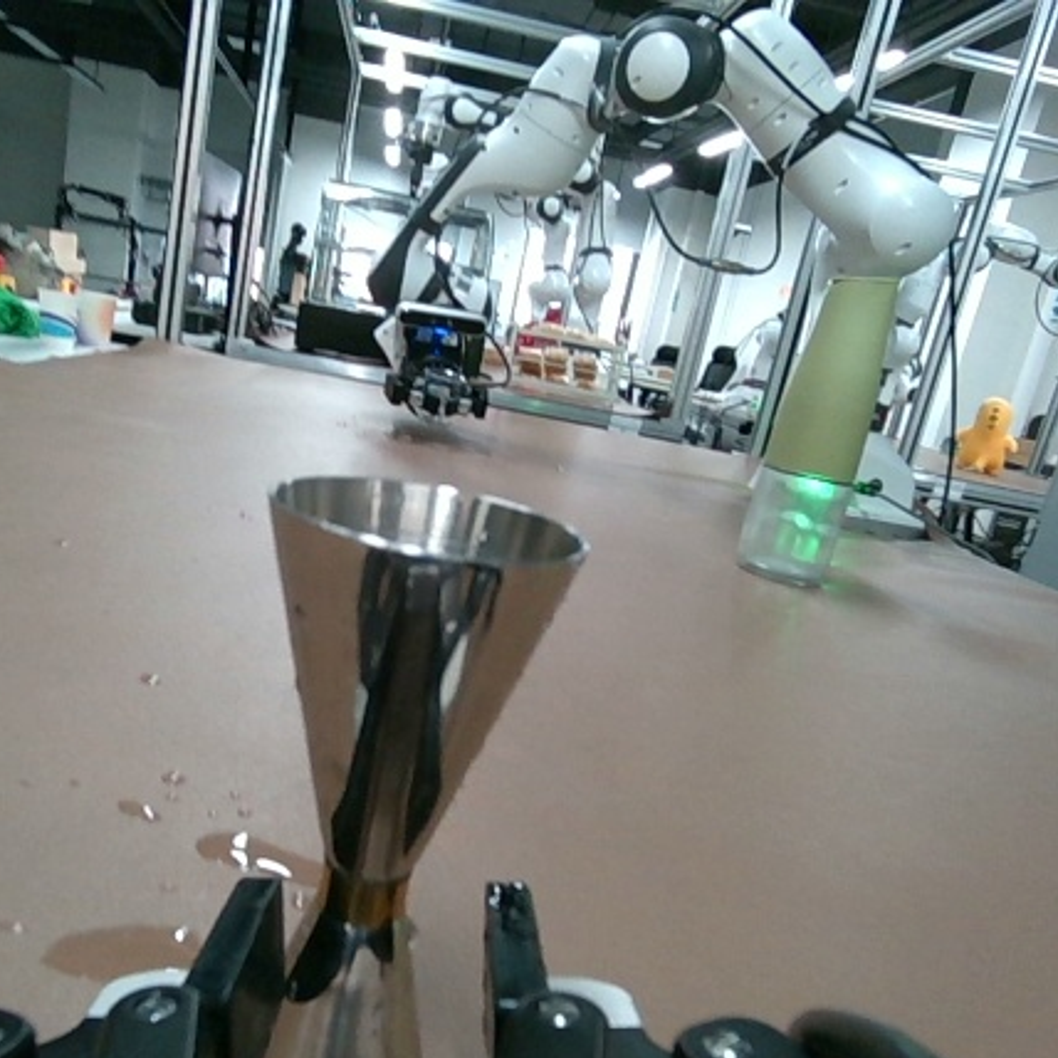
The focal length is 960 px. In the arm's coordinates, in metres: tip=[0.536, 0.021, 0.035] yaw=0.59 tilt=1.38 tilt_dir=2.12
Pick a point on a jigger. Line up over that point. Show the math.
Jigger: pixel (421, 592)
Where the gripper would land: (382, 966)
Gap right in the image ≈ -0.004 m
Gap up in the image ≈ -0.020 m (as if seen from straight overhead; perspective puts the point's pixel above the landing spot)
Image right, in the arm's axes = (cos(yaw), sin(yaw)) = (cos(0.59), sin(0.59)) = (0.831, 0.556)
Image up, in the arm's axes = (-sin(yaw), cos(yaw)) = (-0.556, 0.831)
Move = gap right × image right + gap up × image up = -0.004 × (0.831, 0.556) + (-0.020) × (-0.556, 0.831) = (0.008, -0.019) m
New position = tip + move = (0.536, 0.021) + (0.008, -0.019) = (0.544, 0.002) m
Length of the move = √(0.008² + (-0.019)²) = 0.021 m
Lined up to begin with (within 0.02 m)? 0.021 ≥ 0.02, so no
